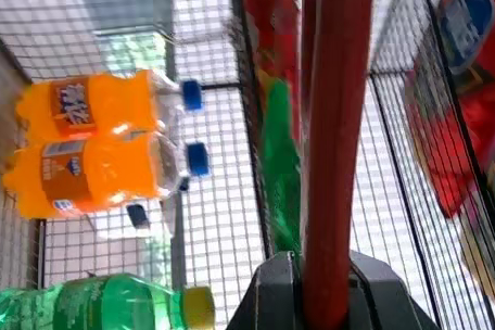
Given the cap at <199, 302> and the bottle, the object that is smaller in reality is the cap.
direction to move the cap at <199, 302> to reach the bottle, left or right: left
